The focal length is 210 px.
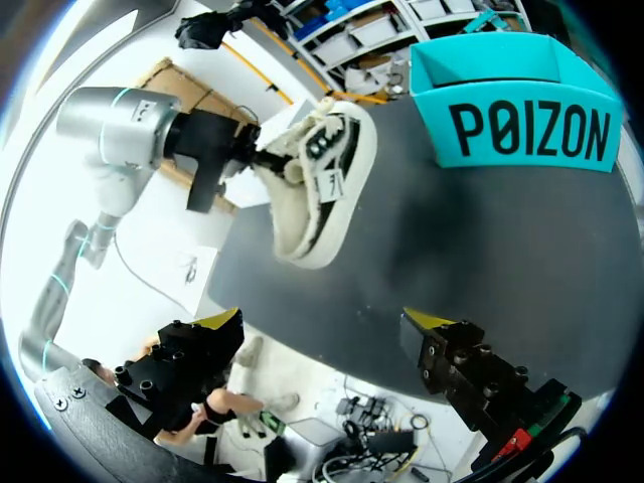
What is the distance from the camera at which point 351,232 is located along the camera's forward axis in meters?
0.40

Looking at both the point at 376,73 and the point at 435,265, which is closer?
the point at 435,265

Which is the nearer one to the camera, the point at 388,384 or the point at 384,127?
the point at 388,384

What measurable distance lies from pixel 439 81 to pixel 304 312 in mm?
621

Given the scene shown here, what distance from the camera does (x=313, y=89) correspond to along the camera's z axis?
1.92 m

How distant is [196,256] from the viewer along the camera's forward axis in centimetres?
139.7

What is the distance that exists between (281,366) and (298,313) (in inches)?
45.76

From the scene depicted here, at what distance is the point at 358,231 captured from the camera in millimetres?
387

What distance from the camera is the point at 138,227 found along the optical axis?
1.08 meters

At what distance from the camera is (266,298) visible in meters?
0.47

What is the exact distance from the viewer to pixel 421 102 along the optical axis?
22.6 cm

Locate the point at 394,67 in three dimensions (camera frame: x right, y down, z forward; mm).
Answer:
(640, -1499, 1346)

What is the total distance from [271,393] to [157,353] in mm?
1583

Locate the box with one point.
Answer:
[528,125]

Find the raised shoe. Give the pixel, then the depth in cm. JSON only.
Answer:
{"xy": [317, 185], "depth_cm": 20.7}

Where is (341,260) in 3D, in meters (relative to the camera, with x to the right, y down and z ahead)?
(0.035, 0.039, 0.383)

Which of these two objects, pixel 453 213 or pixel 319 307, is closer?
pixel 453 213

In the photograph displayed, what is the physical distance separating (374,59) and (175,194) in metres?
2.38

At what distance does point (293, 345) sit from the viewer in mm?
361
